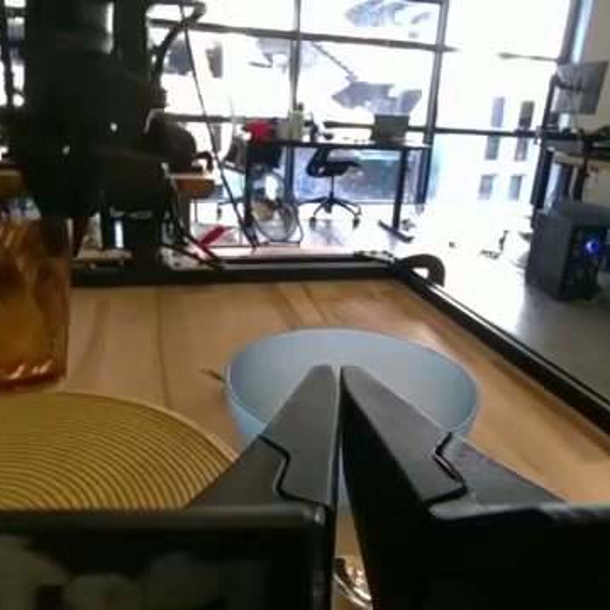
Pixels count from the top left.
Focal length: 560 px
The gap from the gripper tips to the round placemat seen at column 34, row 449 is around 34.9 cm.
